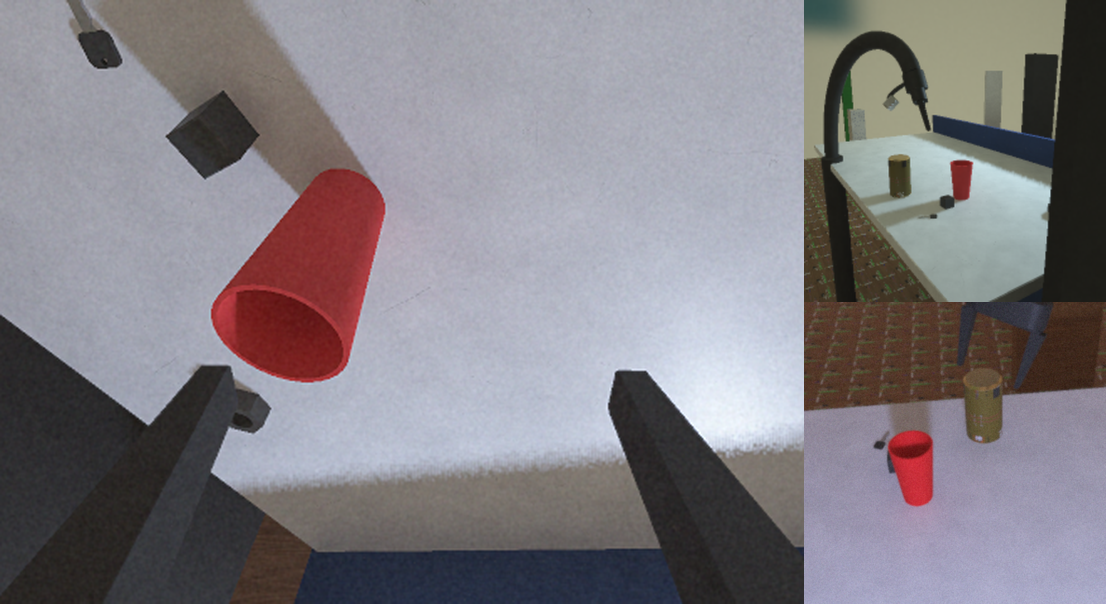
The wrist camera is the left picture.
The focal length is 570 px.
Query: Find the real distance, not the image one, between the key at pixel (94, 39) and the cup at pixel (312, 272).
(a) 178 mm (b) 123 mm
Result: (a) 178 mm
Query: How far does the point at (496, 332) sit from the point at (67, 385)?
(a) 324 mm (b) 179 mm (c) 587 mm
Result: (c) 587 mm
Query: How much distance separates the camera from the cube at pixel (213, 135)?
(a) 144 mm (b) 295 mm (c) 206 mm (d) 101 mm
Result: (b) 295 mm
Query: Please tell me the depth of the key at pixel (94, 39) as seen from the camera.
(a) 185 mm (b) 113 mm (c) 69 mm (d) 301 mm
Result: (d) 301 mm
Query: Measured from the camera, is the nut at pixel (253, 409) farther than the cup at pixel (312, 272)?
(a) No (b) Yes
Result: (b) Yes
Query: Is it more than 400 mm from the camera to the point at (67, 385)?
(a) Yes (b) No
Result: (a) Yes
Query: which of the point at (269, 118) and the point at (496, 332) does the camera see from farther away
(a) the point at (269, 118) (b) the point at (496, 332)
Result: (b) the point at (496, 332)
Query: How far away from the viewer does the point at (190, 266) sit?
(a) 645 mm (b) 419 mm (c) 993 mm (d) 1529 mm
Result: (b) 419 mm
